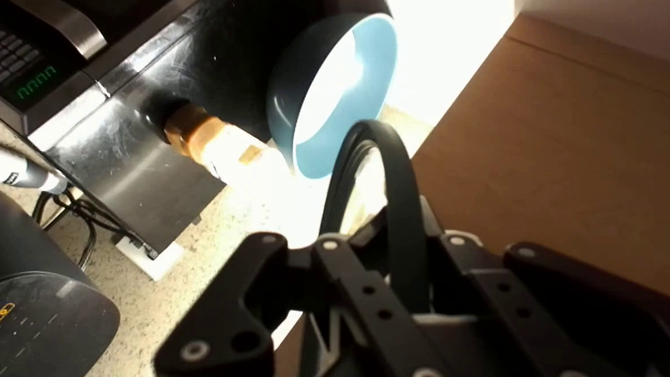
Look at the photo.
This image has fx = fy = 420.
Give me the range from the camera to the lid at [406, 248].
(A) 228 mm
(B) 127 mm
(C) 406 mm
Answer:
B
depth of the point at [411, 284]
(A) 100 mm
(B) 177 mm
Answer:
A
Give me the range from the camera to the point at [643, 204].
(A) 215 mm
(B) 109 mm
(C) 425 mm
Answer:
C
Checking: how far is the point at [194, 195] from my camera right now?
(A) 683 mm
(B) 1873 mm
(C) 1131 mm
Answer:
A
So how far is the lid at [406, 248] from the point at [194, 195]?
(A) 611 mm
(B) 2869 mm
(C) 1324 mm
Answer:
A
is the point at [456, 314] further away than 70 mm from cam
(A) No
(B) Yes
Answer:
B
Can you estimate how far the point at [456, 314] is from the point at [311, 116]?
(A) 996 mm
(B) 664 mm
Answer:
B
